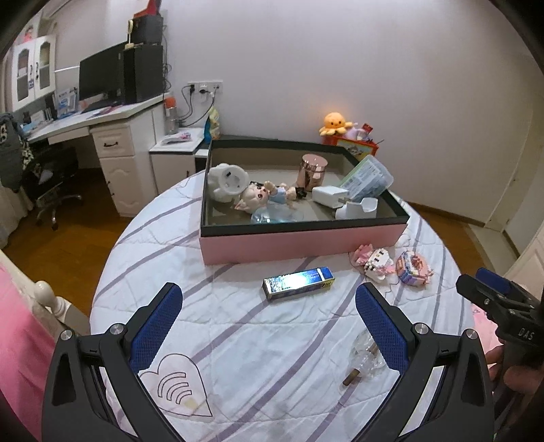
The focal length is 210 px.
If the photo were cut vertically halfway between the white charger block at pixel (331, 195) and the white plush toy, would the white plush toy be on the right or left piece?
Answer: left
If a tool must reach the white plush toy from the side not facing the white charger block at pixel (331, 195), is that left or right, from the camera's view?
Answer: left
